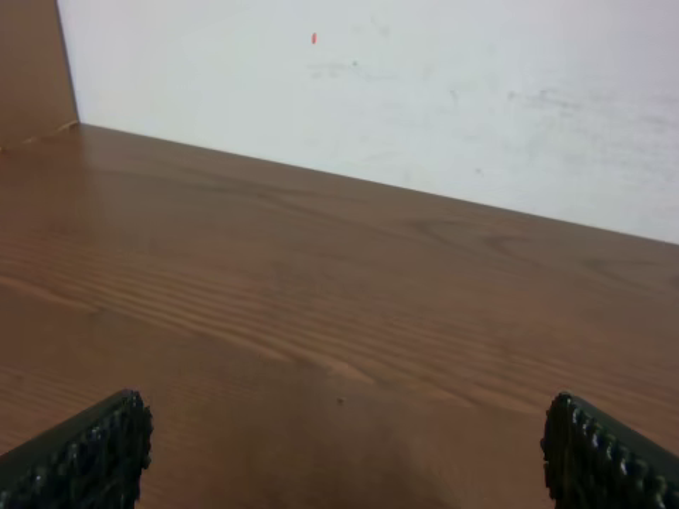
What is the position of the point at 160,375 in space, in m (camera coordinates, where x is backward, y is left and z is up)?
(-0.306, 0.118, -0.080)

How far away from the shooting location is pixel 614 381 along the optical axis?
0.347m

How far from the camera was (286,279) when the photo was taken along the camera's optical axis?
413mm

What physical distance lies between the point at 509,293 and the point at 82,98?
0.627 meters

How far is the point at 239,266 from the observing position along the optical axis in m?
0.422

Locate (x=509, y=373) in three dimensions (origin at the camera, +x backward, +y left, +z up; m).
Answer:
(-0.342, -0.128, -0.090)

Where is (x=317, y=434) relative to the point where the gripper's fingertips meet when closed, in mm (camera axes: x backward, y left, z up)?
(-185, 15, -76)

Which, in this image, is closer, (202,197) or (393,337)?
(393,337)

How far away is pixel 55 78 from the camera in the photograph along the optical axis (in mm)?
619

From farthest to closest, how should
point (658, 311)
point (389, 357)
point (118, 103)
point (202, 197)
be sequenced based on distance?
point (118, 103) → point (202, 197) → point (658, 311) → point (389, 357)

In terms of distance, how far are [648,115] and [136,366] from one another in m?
0.571

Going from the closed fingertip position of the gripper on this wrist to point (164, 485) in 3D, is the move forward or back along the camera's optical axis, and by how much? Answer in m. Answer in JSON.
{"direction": "forward", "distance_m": 0.149}

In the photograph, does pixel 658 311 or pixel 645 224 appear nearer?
pixel 658 311

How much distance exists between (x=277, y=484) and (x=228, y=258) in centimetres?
22.8

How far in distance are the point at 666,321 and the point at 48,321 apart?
0.528m

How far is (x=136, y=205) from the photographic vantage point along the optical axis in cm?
49.4

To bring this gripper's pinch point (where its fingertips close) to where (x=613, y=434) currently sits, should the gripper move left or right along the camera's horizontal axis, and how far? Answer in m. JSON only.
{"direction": "right", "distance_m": 0.042}

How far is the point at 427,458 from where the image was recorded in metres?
0.274

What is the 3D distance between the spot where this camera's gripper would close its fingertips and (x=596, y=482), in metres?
0.046

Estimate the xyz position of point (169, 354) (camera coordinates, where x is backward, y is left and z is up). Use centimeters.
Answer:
(-32.2, 11.8, -6.9)

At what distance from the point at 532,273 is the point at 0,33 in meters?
0.655

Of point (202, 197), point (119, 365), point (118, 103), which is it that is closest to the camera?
point (119, 365)

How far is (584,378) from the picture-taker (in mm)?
346

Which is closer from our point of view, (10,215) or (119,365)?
(119,365)

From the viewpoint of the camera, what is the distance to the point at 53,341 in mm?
320

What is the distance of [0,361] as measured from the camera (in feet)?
0.988

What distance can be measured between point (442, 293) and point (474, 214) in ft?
0.629
